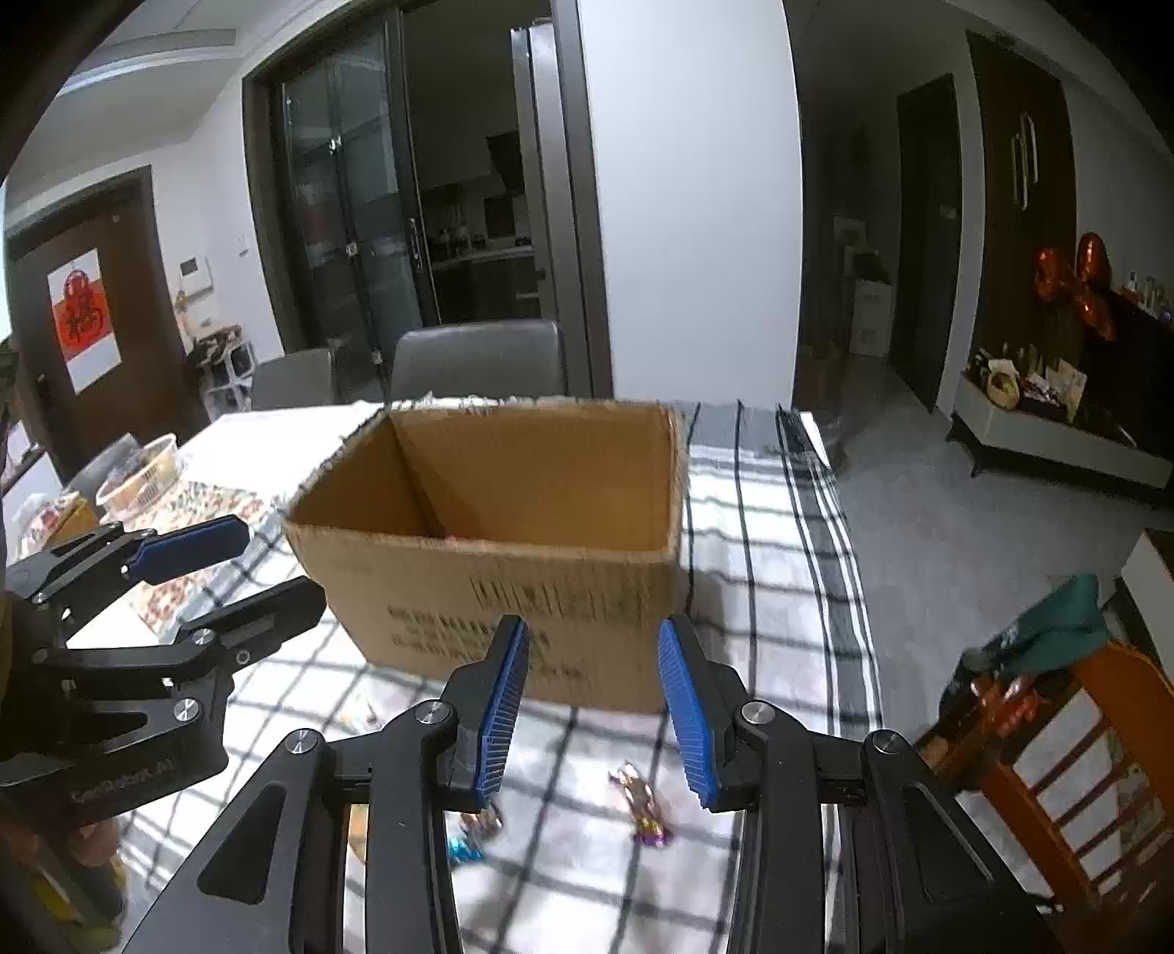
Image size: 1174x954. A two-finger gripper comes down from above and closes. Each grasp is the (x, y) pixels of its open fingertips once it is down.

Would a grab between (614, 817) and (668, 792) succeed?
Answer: Yes

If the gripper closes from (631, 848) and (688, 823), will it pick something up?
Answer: No

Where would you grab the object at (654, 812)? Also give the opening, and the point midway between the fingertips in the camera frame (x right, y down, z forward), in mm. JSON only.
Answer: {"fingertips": [[610, 815], [671, 788]], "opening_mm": 40, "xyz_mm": [28, 174, 224]}

